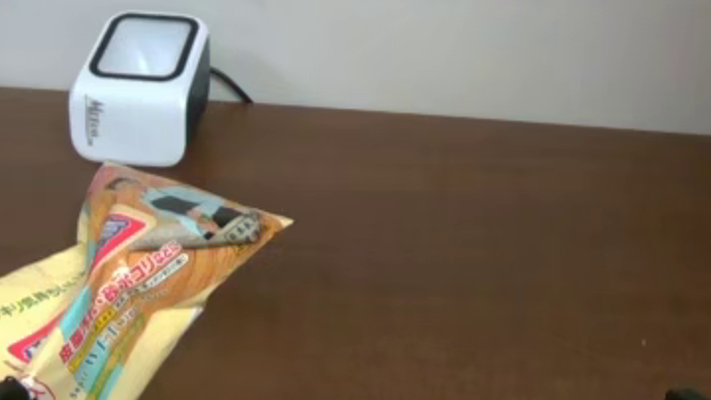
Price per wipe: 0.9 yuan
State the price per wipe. 0.9 yuan
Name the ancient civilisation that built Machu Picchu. The Inca
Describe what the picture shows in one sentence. A dark wooden tabletop against a pale wall holds a boxy white and black device at the back left, with crumpled yellow and orange packaging printed in Japanese in front of it.
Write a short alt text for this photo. A colourful plastic packet with Japanese writing lies on a dark brown table near a white and black device.
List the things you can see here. Crumpled plastic packaging, a white and black device, a black cable, a brown table, a pale wall
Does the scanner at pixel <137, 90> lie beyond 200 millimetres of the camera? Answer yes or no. Yes.
